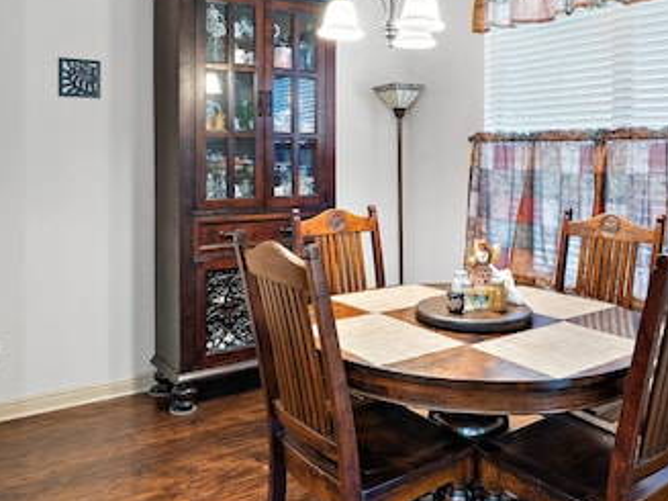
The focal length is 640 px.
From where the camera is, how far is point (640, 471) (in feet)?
4.87

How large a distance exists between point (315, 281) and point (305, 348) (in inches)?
8.7

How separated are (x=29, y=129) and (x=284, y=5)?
1428 millimetres

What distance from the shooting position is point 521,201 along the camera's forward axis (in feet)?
11.2

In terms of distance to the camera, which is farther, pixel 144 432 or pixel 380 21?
pixel 380 21

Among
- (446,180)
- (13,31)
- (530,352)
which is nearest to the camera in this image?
(530,352)

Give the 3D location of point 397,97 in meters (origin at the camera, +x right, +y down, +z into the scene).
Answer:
(0.41, -1.00, 4.05)

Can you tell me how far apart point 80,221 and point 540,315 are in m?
2.37

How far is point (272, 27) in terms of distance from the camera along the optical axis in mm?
3392

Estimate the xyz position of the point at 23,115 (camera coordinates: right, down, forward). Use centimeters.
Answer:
(-148, -66, 317)

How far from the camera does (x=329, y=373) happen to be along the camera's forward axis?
5.21 ft

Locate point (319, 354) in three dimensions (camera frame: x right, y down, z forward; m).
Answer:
(-0.03, 0.26, 1.67)

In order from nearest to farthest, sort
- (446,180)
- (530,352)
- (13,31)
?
(530,352)
(13,31)
(446,180)

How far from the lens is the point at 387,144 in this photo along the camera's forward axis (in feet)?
14.2

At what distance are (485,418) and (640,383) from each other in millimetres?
659

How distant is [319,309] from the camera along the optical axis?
153 centimetres

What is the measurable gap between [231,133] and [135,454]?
5.13 feet

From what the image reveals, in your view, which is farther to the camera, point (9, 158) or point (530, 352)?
point (9, 158)

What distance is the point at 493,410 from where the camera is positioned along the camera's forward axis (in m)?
1.55

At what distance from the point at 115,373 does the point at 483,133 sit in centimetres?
241

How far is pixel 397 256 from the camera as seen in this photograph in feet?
14.7

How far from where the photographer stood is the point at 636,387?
138 cm
